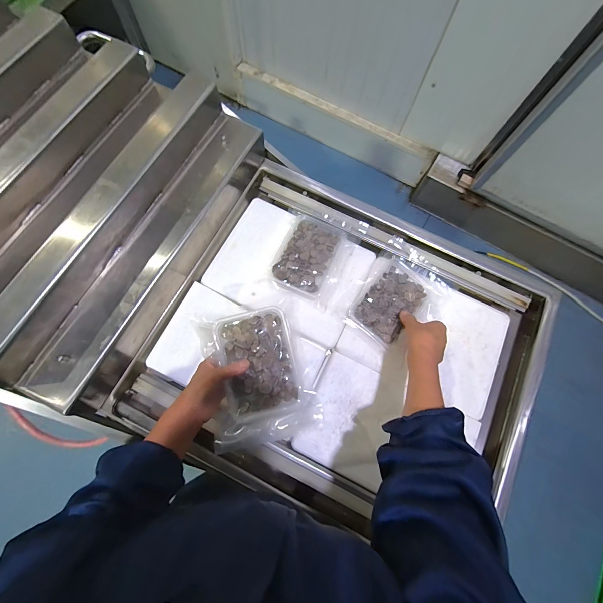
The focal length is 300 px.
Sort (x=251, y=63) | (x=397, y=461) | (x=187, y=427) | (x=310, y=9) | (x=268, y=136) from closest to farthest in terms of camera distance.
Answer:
(x=397, y=461)
(x=187, y=427)
(x=310, y=9)
(x=251, y=63)
(x=268, y=136)

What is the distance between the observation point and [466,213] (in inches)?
55.94

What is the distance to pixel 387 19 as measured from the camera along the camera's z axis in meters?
1.082

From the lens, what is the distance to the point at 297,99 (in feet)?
5.053

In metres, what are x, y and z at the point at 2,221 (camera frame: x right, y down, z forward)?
(-0.488, -0.130, 0.490)

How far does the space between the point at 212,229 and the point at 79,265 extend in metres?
0.225

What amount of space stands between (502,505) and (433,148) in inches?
55.21

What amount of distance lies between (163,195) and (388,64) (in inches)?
45.67

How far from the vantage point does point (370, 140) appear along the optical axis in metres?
1.503

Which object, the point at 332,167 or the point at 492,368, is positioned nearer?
the point at 492,368

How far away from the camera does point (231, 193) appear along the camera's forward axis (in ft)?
1.955

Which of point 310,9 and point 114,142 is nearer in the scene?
point 114,142

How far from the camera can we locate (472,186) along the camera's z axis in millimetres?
1312

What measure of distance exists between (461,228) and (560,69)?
0.665m

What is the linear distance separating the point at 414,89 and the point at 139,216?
125.4cm

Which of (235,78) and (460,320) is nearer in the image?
(460,320)

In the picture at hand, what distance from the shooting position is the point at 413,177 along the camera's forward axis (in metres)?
1.532

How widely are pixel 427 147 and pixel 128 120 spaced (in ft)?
4.219

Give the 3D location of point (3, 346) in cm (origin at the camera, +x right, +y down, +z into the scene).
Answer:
(-39.8, 6.0, 40.2)

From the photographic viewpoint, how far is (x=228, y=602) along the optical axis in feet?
0.617

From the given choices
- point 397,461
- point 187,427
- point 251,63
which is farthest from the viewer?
point 251,63

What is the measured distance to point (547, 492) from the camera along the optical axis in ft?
4.608

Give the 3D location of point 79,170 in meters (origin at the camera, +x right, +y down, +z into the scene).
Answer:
(-0.412, -0.244, 0.558)
